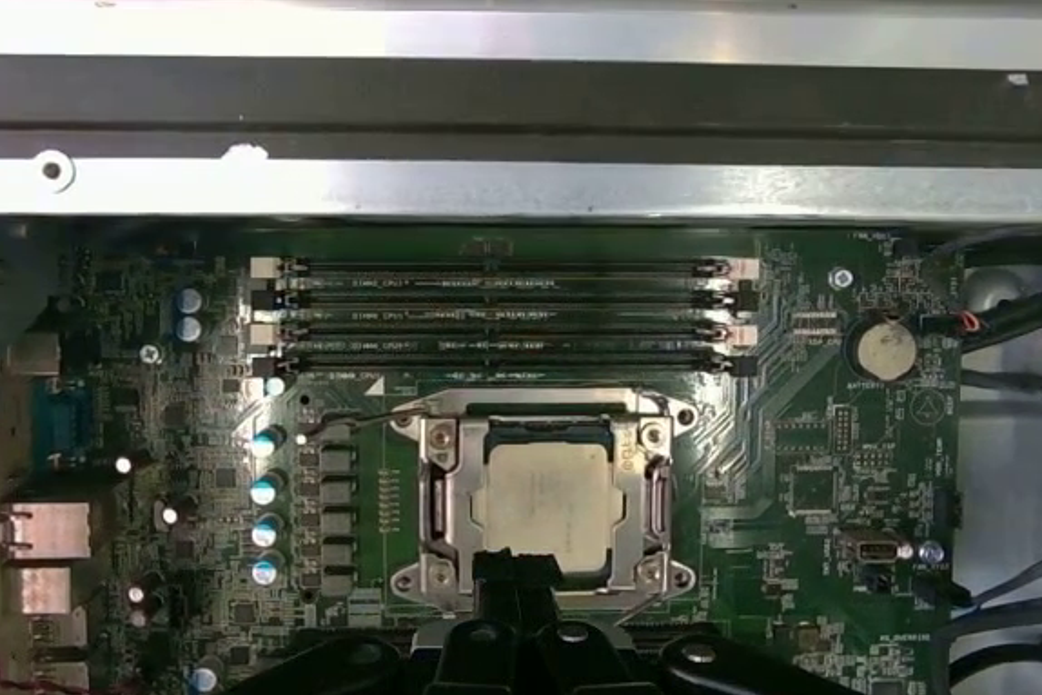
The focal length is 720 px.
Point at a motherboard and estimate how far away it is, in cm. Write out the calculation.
Pixel: (293, 418)
Edges: (23, 482), (954, 461)
Apparent size = sqrt((954 - 23)^2 + (482 - 461)^2) = 931 px
Real size ≈ 31.1 cm
Distance = focal length * real size / apparent size = 720 * 31.1 / 931 = 24.1 cm
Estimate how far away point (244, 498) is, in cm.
24.1
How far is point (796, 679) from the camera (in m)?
0.10
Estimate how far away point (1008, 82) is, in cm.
8.9
